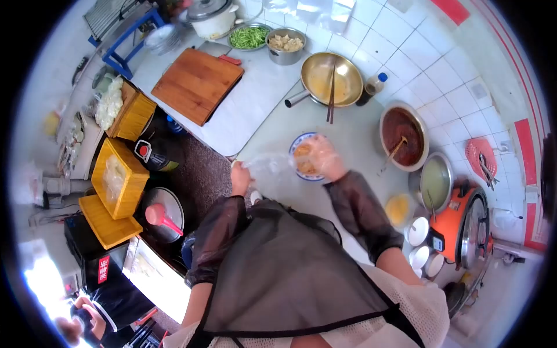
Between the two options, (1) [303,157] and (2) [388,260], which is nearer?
(2) [388,260]

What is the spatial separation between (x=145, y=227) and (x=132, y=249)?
28.9 centimetres

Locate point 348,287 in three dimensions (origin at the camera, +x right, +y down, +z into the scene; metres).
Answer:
(0.089, 0.150, 0.201)

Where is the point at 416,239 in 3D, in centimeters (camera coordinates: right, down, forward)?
(60.2, 27.7, 61.1)

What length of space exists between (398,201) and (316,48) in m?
0.745

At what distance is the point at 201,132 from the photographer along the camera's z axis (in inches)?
24.60

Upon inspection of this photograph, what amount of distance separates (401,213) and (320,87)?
63.9 centimetres

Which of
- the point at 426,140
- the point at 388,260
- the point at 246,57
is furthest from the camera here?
the point at 246,57

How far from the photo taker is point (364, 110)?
65.9 centimetres

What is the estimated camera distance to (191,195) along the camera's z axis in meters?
1.362

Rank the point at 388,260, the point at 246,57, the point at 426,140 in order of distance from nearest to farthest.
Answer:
the point at 388,260, the point at 426,140, the point at 246,57

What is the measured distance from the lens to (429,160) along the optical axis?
0.558 metres

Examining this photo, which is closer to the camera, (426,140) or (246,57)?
(426,140)

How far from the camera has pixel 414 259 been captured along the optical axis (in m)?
0.608

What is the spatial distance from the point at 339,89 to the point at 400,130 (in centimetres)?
29.0

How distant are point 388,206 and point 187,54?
3.727 feet

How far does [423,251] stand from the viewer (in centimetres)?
60.6

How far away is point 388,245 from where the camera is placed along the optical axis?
336mm

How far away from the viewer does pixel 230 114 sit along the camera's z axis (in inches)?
24.97

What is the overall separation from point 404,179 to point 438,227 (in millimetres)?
291

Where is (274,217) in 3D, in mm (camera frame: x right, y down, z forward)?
(-23, 99, 446)

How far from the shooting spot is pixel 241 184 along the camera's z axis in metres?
0.495
